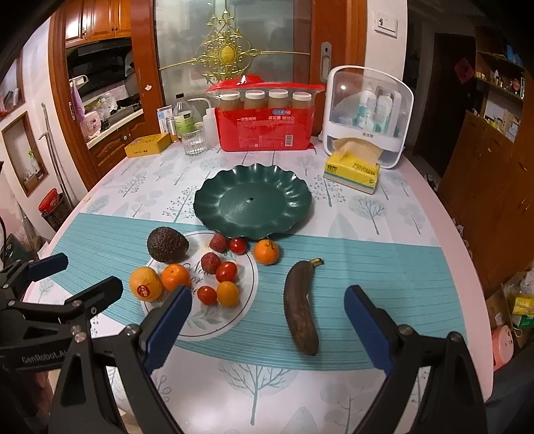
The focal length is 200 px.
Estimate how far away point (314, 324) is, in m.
0.236
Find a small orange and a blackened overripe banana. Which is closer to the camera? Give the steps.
Small orange: pixel (266, 250), depth ≈ 30.9 cm
Blackened overripe banana: pixel (297, 286), depth ≈ 26.5 cm
Depths: 26.5 < 30.9
Answer: blackened overripe banana
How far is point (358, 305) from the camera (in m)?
0.095
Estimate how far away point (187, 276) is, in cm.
28.4
